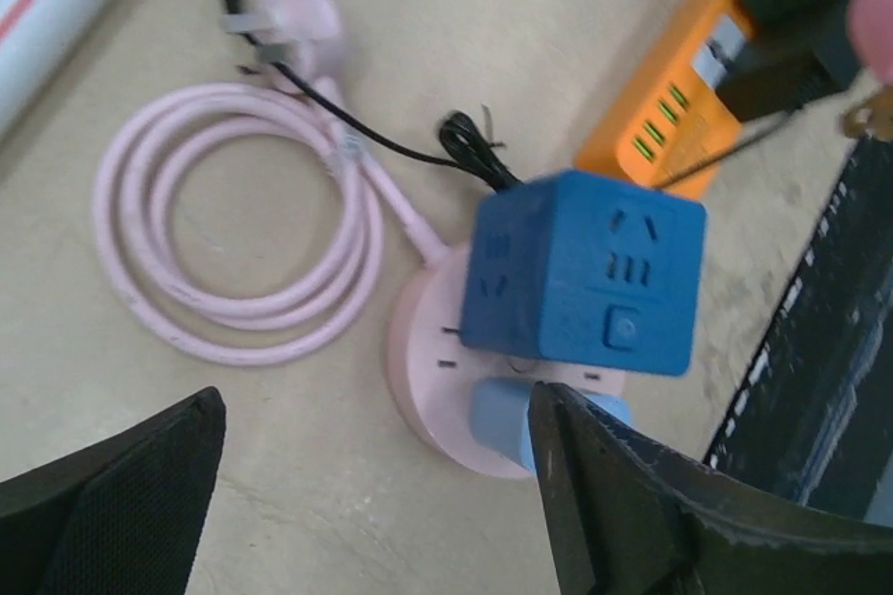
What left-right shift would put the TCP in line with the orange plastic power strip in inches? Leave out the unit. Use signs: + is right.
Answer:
+4.6
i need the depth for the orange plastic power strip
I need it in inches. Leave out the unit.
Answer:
10.3
